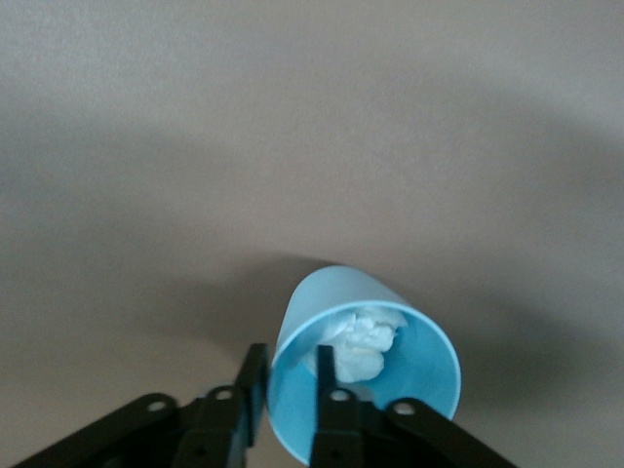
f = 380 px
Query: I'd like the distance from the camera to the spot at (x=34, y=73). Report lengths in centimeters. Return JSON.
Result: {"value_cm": 18.2}
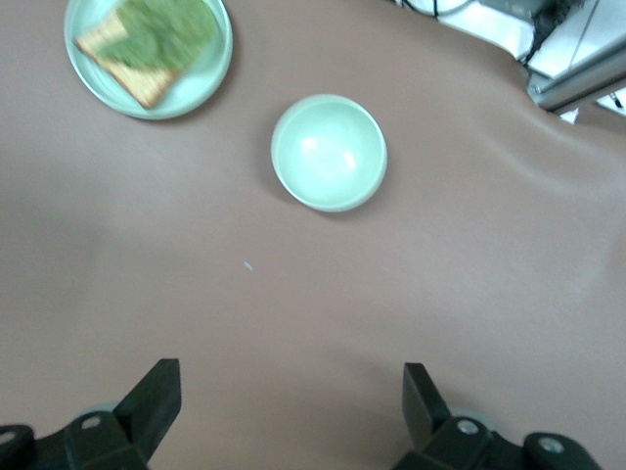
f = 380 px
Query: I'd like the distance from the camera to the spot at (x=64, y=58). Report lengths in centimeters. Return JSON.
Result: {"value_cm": 48.2}
